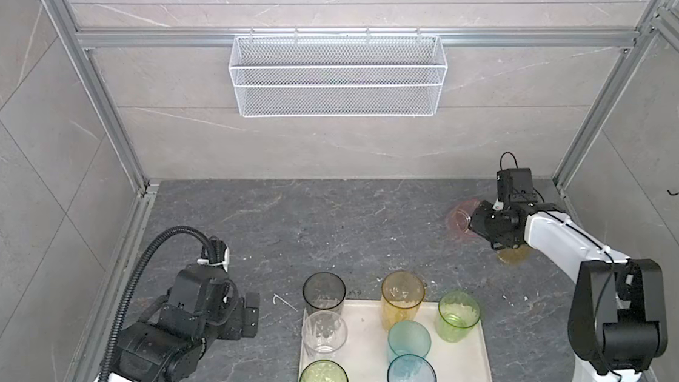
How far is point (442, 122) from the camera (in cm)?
112.9
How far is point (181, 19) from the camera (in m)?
0.93
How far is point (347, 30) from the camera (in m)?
0.93
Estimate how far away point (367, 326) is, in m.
0.95
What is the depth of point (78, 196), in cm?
98.1
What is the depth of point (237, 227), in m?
1.14
